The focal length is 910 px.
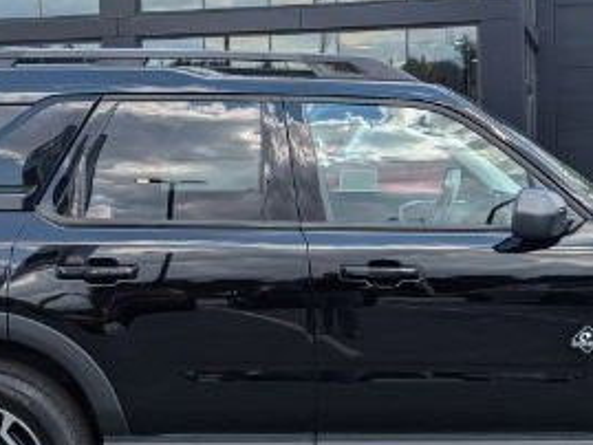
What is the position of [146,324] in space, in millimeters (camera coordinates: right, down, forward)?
(-524, 359, 3255)

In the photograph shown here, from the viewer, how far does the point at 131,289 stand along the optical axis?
10.6 ft

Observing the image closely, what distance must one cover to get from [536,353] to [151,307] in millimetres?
1375

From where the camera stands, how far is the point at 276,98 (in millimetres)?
3428

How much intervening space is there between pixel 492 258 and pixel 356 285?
1.62 feet

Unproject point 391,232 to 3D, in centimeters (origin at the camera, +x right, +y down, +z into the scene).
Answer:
(34, 3, 325)

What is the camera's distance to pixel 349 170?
3.37m

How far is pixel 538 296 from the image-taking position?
3165 mm

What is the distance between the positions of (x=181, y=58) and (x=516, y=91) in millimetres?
11699

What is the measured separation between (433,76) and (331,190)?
12.0 m

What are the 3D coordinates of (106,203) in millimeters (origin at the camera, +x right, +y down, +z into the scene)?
(-687, -71, 3362)

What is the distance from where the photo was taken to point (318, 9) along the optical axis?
15.3 metres

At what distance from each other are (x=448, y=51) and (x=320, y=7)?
7.61ft

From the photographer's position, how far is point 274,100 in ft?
11.2

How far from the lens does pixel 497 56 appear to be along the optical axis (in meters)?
14.4

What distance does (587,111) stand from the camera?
59.3 ft

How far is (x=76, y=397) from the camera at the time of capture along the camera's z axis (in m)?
3.42

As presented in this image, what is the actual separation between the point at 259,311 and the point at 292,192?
450mm
